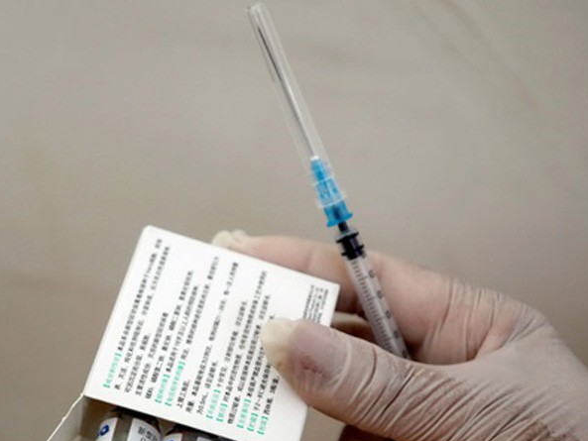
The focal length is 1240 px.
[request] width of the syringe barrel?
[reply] 7 millimeters
